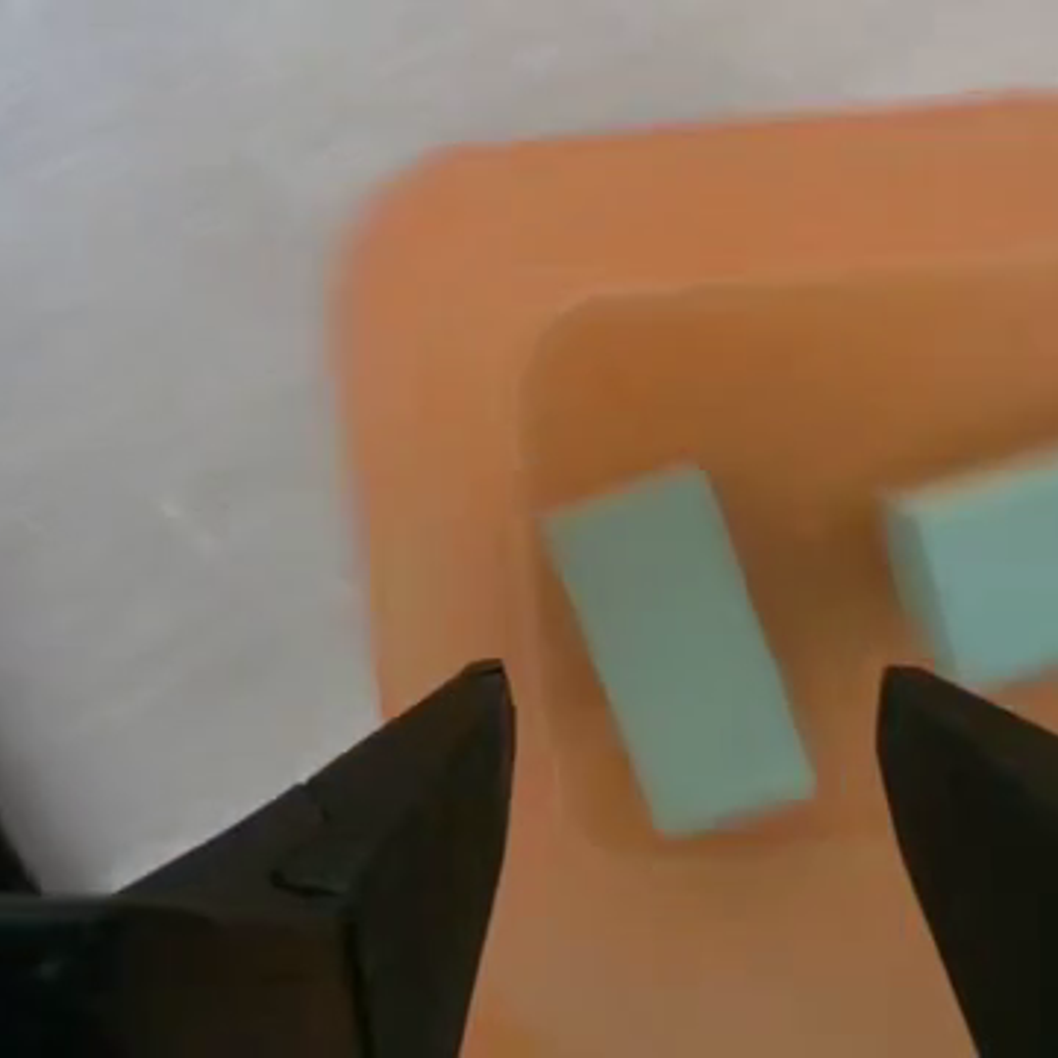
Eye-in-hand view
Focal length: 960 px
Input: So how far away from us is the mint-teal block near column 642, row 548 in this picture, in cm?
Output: 15.8 cm
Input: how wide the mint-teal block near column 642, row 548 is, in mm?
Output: 28 mm
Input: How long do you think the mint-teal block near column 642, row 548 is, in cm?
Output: 6.0 cm
